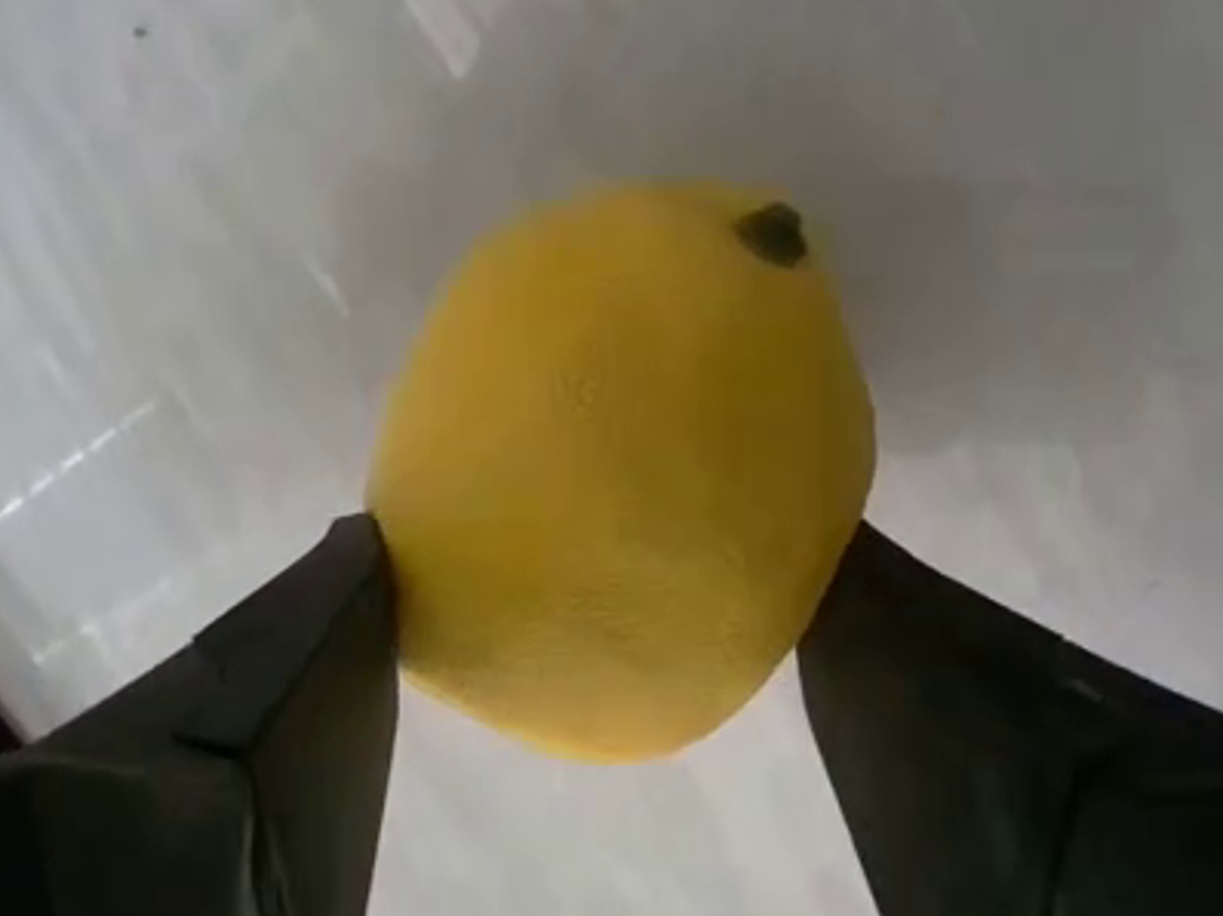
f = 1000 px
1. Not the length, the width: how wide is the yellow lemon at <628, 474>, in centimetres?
The real-world width of the yellow lemon at <628, 474> is close to 4.5 centimetres.
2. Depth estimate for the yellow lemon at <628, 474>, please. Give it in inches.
From the lens, the yellow lemon at <628, 474> is about 3.4 inches away.
